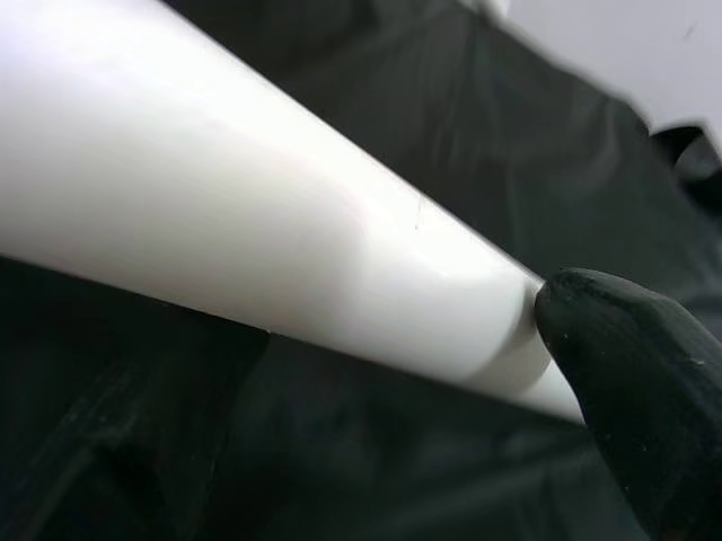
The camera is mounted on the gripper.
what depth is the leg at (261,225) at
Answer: 6 cm
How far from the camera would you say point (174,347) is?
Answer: 7 cm
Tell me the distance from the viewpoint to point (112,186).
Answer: 5 cm
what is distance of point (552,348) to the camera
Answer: 9 cm
